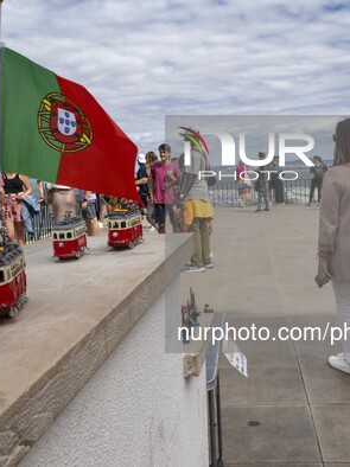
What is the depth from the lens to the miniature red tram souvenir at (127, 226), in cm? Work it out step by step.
Edges: (125, 210), (125, 247)
True size parallel to the image plane ≈ 21.1 cm
Size in the image = 247 - 210 = 37 px
Focal length ≈ 590 px
Depth = focal length * true size / size in the image = 590 * 21.1 / 37 = 336.5 cm
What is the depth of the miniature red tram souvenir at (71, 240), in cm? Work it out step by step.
Edges: (75, 217), (75, 258)
True size parallel to the image plane ≈ 21.5 cm
Size in the image = 258 - 217 = 41 px
Depth = focal length * true size / size in the image = 590 * 21.5 / 41 = 309.4 cm
